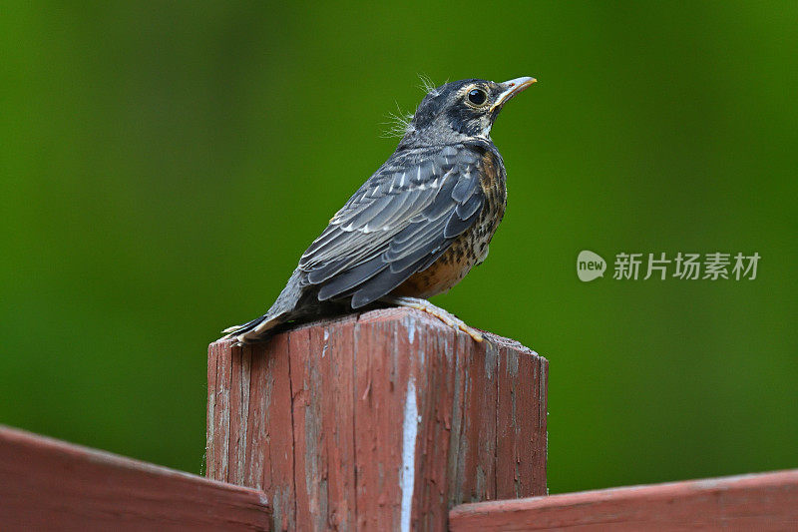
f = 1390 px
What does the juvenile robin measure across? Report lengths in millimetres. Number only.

83

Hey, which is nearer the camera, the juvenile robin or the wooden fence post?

wooden fence post

